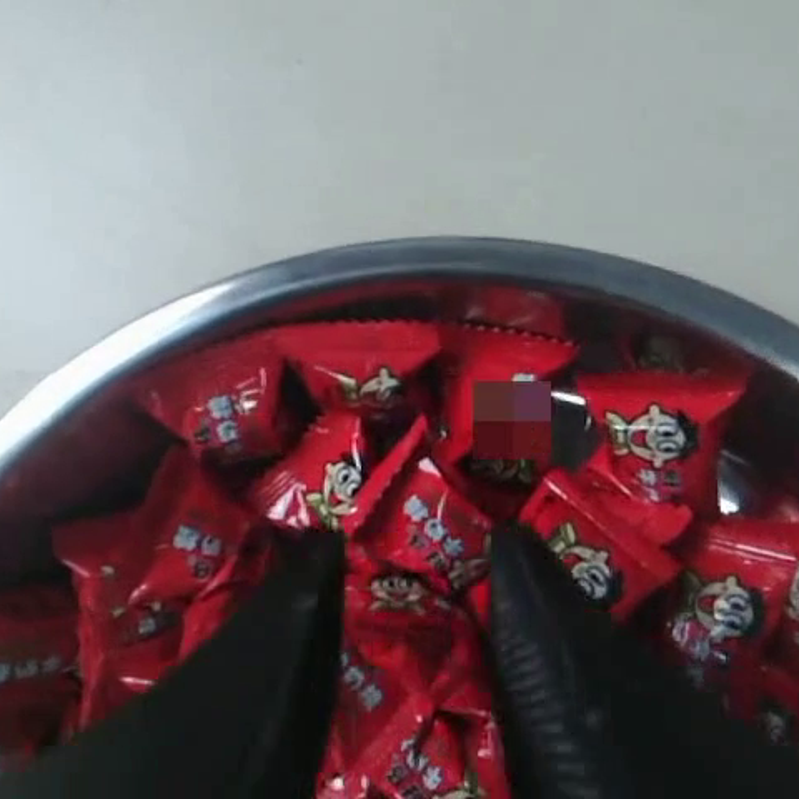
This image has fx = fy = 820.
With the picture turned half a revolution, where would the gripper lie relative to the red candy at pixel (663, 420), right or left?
Right

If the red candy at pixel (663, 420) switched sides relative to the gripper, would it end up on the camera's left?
Yes

